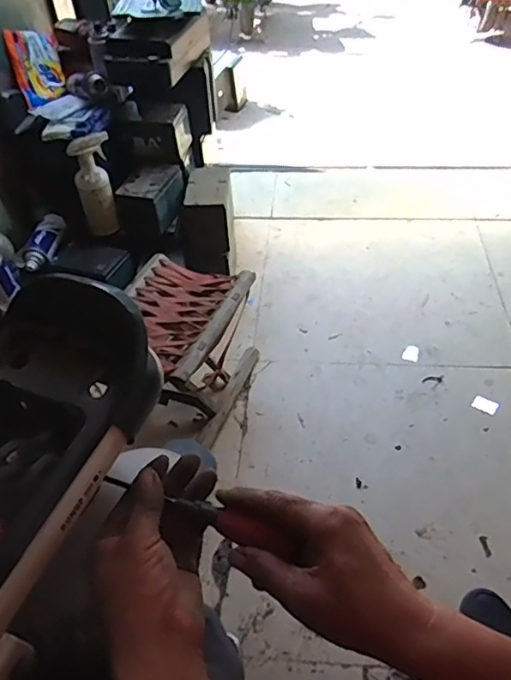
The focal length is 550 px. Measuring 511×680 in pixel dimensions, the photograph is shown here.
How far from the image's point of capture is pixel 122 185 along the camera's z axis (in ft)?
4.044

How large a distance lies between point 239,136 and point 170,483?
183.7cm

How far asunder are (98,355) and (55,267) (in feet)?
2.620

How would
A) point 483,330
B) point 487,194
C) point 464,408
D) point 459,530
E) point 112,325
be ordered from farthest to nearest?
point 487,194, point 483,330, point 464,408, point 459,530, point 112,325

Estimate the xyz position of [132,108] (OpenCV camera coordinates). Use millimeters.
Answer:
(-270, -510, 1224)

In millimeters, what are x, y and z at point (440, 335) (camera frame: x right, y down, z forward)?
(418, -11, 1245)

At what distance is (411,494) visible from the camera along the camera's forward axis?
0.985m

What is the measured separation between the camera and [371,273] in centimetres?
140.5

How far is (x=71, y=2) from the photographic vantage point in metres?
1.354

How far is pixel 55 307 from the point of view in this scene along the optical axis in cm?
48.6

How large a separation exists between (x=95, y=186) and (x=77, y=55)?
320 mm

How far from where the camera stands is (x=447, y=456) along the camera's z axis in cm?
103.2

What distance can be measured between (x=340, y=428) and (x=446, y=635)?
724 mm

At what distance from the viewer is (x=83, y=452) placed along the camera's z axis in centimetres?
42.6

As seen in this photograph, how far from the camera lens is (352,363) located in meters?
1.206

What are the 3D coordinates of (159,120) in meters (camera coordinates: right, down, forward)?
(-0.213, -0.487, 1.231)

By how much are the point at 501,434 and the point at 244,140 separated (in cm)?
148.6

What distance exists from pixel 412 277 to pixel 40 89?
0.972 m

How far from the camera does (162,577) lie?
394mm

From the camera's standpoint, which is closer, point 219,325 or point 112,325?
point 112,325

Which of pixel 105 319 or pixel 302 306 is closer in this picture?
pixel 105 319

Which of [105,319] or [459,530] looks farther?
[459,530]

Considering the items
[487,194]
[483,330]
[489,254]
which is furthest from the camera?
[487,194]
